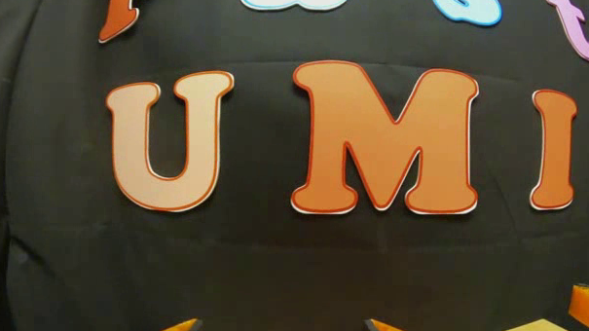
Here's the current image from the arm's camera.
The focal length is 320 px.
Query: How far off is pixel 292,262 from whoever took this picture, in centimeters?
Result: 57.9
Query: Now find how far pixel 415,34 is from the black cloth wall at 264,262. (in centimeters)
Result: 64.3
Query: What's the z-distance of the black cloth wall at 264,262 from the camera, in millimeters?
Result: 580
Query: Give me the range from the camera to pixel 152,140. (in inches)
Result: 24.2
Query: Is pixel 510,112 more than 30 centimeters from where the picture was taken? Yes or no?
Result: Yes.
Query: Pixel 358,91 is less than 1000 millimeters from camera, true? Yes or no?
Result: Yes.
